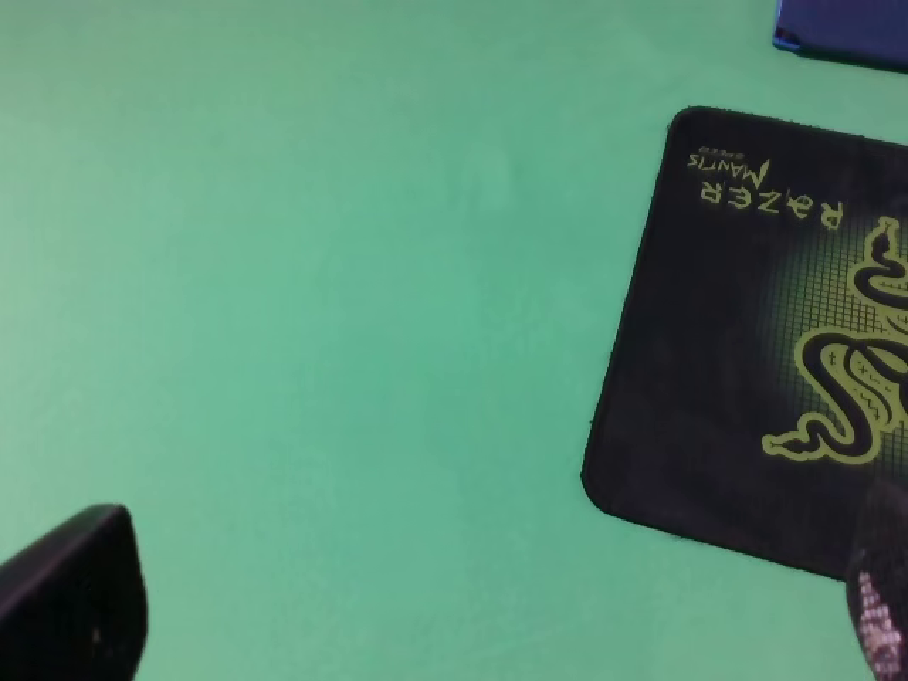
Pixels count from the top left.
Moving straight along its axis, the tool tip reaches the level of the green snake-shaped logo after 0.256 metres.
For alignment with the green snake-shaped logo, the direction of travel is right.
